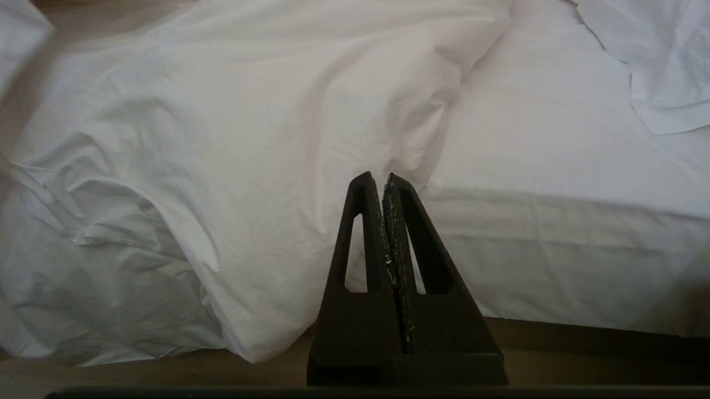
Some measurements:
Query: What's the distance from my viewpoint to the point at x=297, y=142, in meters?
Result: 0.340
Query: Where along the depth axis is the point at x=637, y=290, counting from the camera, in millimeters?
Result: 444
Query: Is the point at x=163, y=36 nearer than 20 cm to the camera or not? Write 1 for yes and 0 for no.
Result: 0
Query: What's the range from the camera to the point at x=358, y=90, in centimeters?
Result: 35.5
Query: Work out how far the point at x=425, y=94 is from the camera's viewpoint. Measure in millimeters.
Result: 361
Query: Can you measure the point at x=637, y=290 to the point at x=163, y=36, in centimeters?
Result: 64.6
